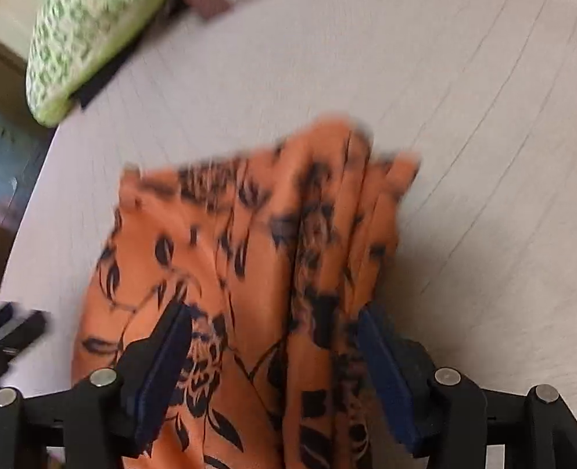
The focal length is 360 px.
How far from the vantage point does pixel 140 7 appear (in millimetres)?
471

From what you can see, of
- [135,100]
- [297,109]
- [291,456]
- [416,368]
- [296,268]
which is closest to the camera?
[416,368]

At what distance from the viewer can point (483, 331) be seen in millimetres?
152

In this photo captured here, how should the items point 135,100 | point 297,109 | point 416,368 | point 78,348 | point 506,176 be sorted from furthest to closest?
point 135,100 → point 297,109 → point 78,348 → point 506,176 → point 416,368

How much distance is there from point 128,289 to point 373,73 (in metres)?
0.251

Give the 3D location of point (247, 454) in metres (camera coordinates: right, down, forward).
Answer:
(-0.015, 0.086, 0.119)

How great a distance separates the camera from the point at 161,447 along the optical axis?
0.155 meters

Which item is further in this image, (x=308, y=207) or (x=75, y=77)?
(x=75, y=77)

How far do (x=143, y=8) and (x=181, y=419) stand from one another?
609mm

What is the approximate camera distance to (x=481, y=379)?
14.4cm

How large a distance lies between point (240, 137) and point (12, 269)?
67.2 centimetres

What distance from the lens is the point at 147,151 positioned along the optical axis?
0.426 metres

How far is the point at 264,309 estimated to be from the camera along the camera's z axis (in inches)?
5.67

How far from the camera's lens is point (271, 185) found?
0.587ft

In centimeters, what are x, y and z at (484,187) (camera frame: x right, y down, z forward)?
(11.3, -2.5, 18.1)

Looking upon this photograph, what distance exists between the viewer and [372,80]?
0.264 meters

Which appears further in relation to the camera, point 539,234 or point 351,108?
point 351,108

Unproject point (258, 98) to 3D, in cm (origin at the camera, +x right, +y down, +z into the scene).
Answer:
(-3.0, -13.6, 33.8)

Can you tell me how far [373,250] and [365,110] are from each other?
0.146 m

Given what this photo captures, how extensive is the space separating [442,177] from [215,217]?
5.45 inches

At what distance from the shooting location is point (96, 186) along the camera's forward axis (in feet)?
1.567

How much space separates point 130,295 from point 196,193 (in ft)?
0.270
